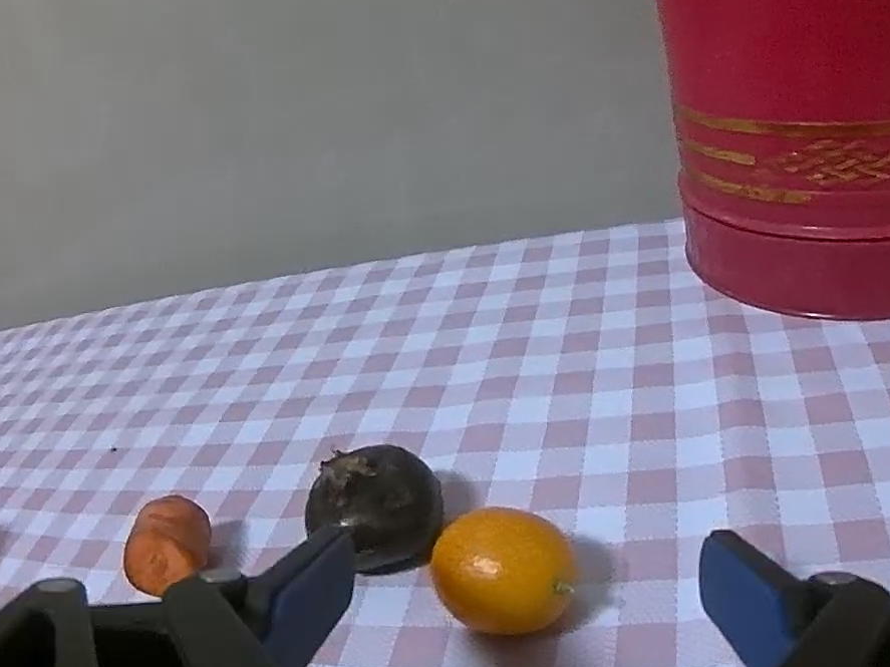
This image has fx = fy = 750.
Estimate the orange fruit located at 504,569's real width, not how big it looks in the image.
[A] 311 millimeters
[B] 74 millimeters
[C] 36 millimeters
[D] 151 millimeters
[C]
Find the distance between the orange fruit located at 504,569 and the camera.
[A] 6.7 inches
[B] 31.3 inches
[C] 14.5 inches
[A]
